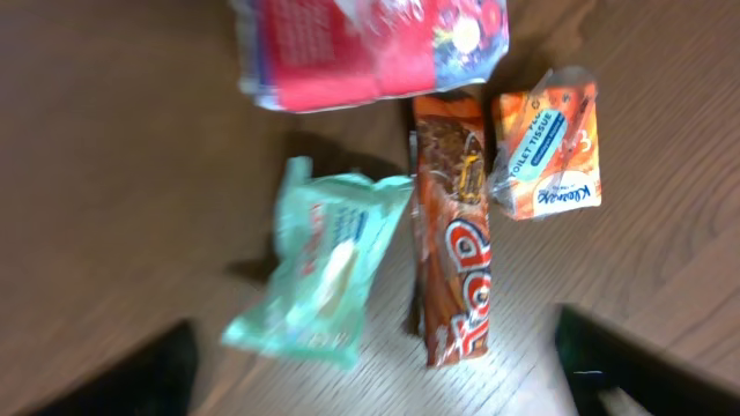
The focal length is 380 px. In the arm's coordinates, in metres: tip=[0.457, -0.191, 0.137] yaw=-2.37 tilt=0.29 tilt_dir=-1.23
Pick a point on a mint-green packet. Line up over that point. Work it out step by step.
Mint-green packet: at (338, 213)
Spot straight below the gripper: (342, 238)
Offset right in the image ~ -0.002 m
Offset up in the image ~ 0.014 m
Image right, in the arm's axes = (cos(yaw), sin(yaw)) = (cos(-2.37), sin(-2.37)) = (-0.717, -0.697)
Image up, in the arm's axes = (-sin(yaw), cos(yaw)) = (0.697, -0.717)
Move = offset right * image right + offset up * image up = -0.002 * (-0.717, -0.697) + 0.014 * (0.697, -0.717) = (0.011, -0.009) m
Goal = tip + move = (0.457, -0.191) + (0.011, -0.009) = (0.468, -0.200) m
Length of the move = sqrt(0.011**2 + (-0.009)**2) = 0.014 m
Lined up already (within 0.02 m)? 0.014 < 0.02, so yes
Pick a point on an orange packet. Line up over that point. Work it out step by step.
Orange packet: at (546, 178)
Spot straight below the gripper: (342, 238)
Offset right in the image ~ 0.117 m
Offset up in the image ~ 0.031 m
Image right, in the arm's axes = (cos(yaw), sin(yaw)) = (cos(-2.37), sin(-2.37)) = (-0.717, -0.697)
Image up, in the arm's axes = (-sin(yaw), cos(yaw)) = (0.697, -0.717)
Move = offset right * image right + offset up * image up = 0.117 * (-0.717, -0.697) + 0.031 * (0.697, -0.717) = (-0.062, -0.104) m
Goal = tip + move = (0.457, -0.191) + (-0.062, -0.104) = (0.395, -0.295) m
Length of the move = sqrt((-0.062)**2 + (-0.104)**2) = 0.121 m
Lined up already (within 0.02 m)? 0.121 >= 0.02, so no
